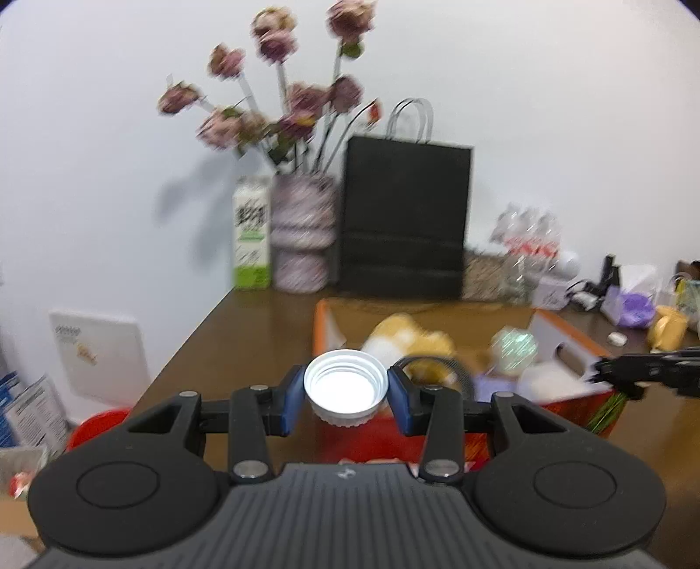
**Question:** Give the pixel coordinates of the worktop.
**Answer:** (245, 324)

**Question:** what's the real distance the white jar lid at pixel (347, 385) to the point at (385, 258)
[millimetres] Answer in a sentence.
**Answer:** The 3D distance between the white jar lid at pixel (347, 385) and the point at (385, 258) comes to 525mm.

